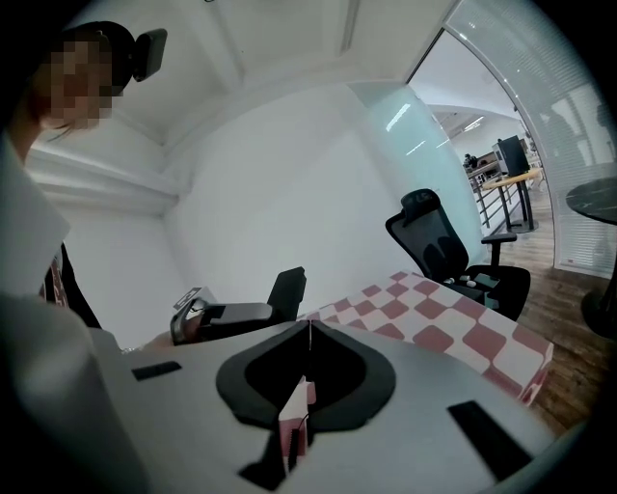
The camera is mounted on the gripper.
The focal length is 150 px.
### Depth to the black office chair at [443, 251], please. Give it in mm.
763

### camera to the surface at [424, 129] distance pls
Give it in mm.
1065

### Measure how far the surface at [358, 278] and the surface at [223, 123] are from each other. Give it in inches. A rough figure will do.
80

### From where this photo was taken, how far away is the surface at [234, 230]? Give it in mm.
1179

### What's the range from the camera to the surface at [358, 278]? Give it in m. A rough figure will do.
1.20

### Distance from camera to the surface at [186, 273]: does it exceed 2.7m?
No

